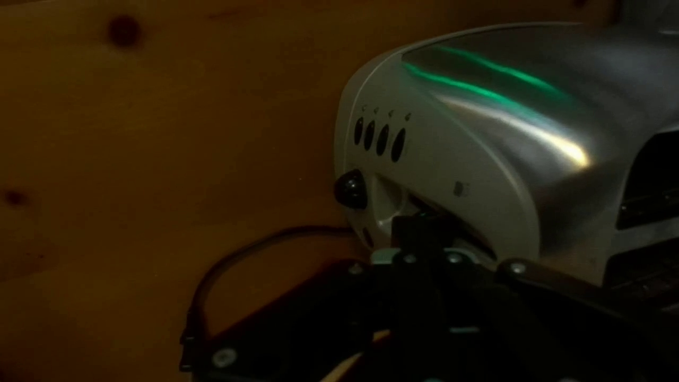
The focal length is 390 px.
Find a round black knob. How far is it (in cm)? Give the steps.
Position in the image: (350, 184)
Endpoints: (350, 171), (350, 207)
Size in the image = 207 − 171 = 36 px
Actual size ≈ 2.2 cm
Distance = focal length × actual size / size in the image = 390 × 2.2 / 36 = 23.8 cm
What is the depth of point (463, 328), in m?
0.10
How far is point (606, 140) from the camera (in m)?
0.15
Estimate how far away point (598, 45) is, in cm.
20.8
